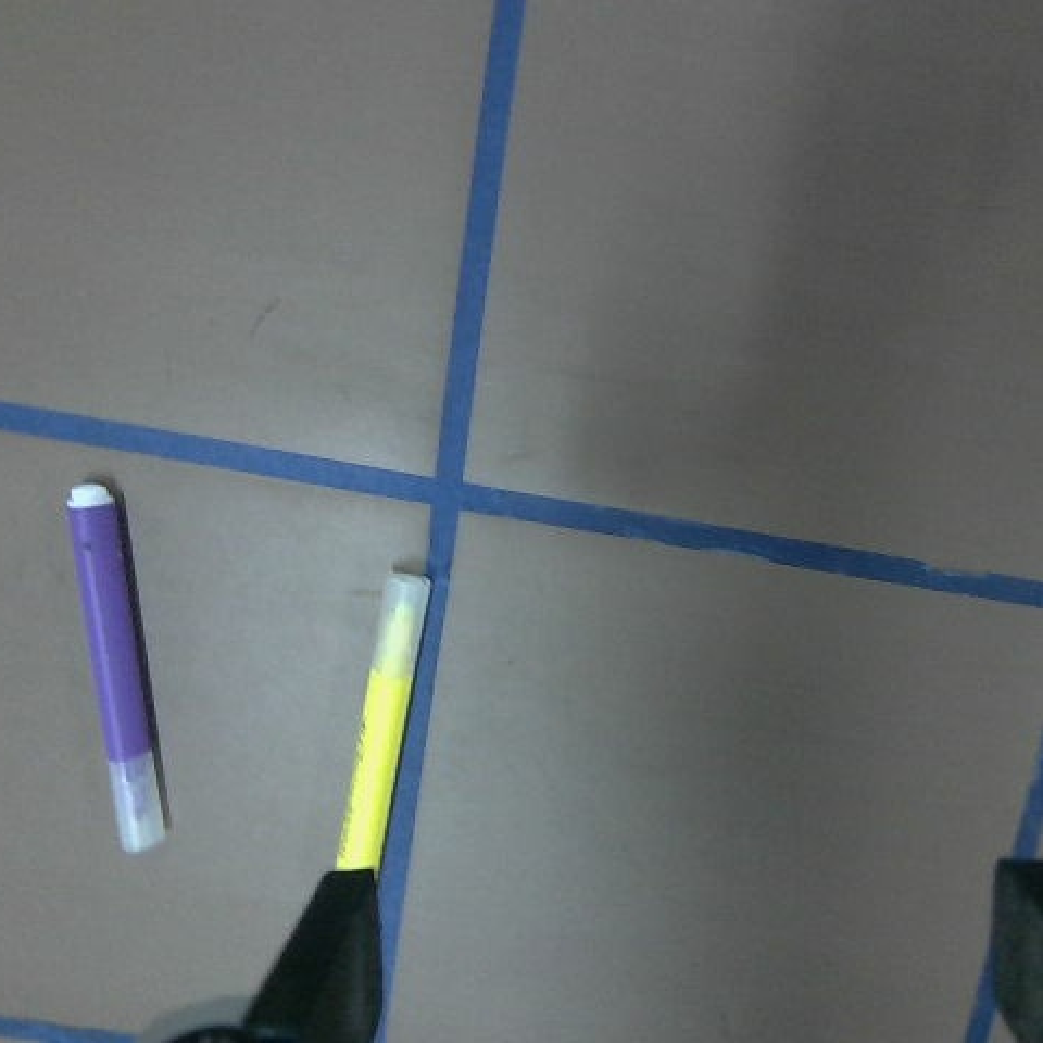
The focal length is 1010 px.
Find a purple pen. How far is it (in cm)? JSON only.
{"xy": [96, 531], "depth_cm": 34.9}
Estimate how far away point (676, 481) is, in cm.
36.4
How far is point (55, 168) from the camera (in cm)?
33.7
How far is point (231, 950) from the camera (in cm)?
39.4
